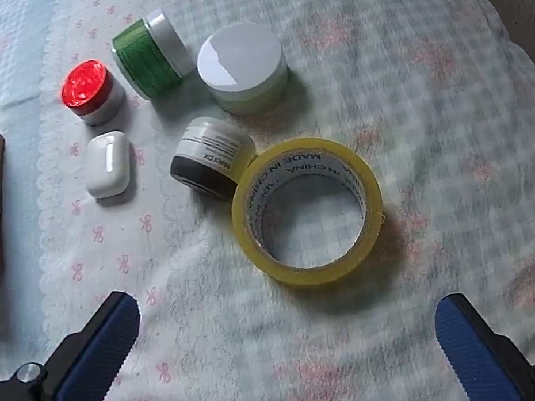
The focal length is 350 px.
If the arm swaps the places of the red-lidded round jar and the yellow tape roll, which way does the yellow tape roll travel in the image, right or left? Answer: left
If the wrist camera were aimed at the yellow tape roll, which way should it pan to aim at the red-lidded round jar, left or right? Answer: left
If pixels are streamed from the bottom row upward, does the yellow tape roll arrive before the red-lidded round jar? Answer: yes
